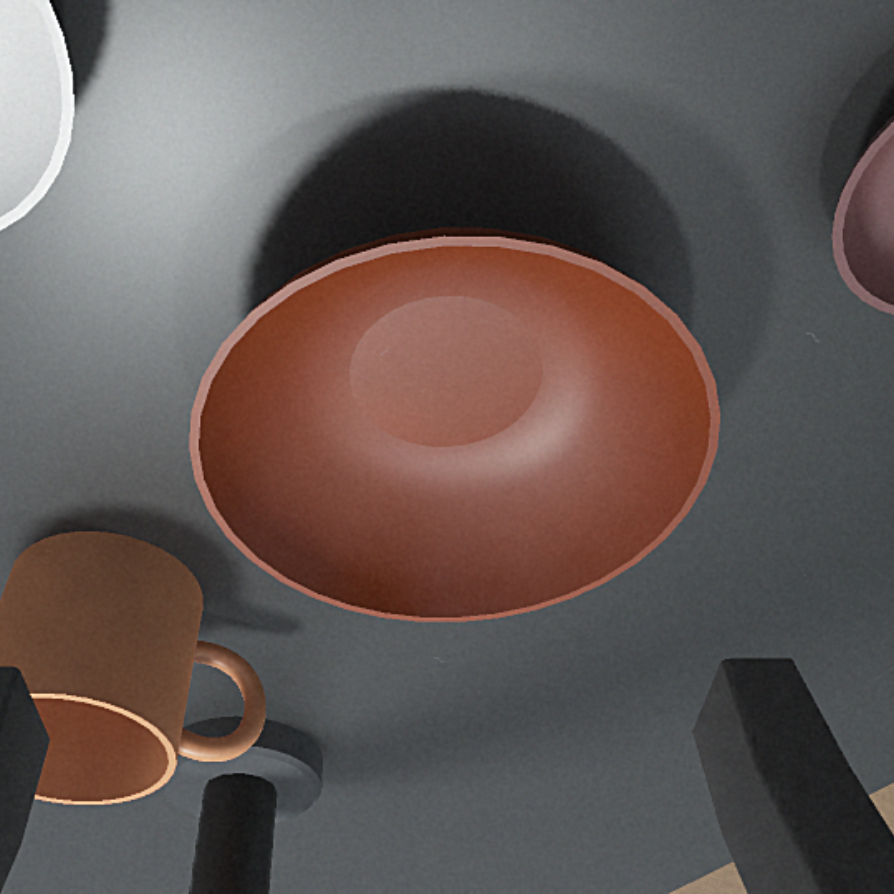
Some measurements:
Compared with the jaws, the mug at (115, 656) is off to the left.
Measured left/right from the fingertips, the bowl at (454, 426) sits 0.031 meters right.
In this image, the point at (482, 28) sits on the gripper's right.
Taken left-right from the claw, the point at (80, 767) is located 0.132 meters left.
